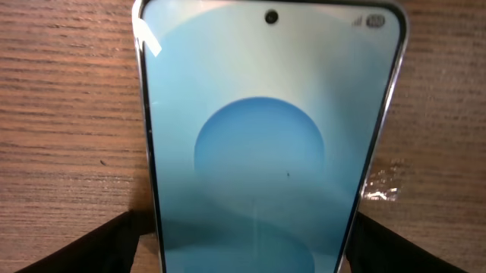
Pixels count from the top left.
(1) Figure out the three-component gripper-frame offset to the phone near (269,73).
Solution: right by 0.3 inches / up by 2.3 inches / back by 0.1 inches
